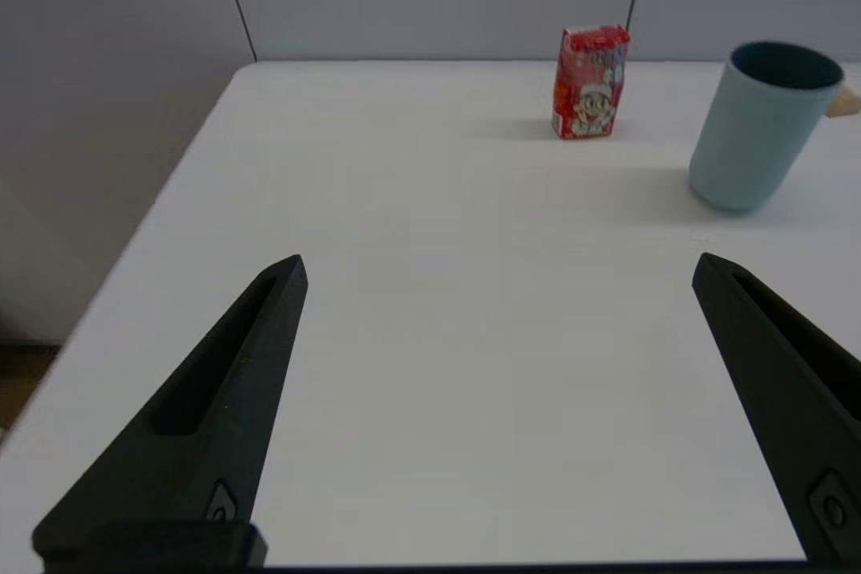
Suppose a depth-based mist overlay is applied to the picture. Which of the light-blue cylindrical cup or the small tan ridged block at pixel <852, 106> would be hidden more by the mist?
the small tan ridged block
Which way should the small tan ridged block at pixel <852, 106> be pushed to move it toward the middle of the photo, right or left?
left
